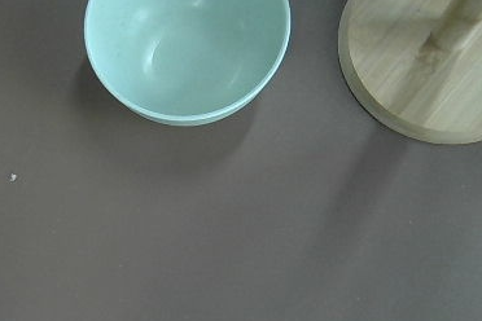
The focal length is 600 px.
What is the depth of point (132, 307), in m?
0.420
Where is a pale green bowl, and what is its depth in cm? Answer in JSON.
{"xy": [188, 13], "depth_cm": 43.8}
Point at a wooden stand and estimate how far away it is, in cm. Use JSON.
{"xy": [450, 31], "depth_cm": 39.6}
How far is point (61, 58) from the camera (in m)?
0.456
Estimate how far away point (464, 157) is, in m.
0.415
